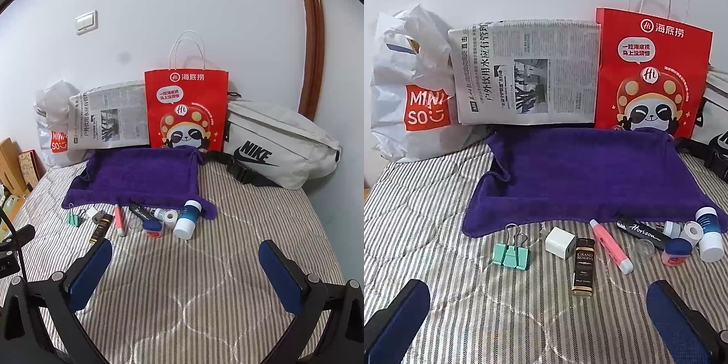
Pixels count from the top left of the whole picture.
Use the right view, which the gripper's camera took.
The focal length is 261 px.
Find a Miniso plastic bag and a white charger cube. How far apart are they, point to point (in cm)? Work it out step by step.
Miniso plastic bag: pixel (412, 96), depth ~ 38.5 cm
White charger cube: pixel (560, 242), depth ~ 30.0 cm
Offset across the image ~ 33.7 cm
Depth offset = 38.5 - 30.0 = 8.5 cm
Total distance = sqrt(offset across the image**2 + depth offset**2) = sqrt(33.7**2 + 8.5**2) = 34.8 cm
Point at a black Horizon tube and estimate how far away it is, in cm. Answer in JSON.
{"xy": [643, 234], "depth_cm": 32.4}
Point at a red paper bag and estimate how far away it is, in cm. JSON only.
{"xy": [653, 75], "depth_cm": 41.1}
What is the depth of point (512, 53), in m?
0.398
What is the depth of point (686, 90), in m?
0.419
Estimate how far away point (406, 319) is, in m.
0.082
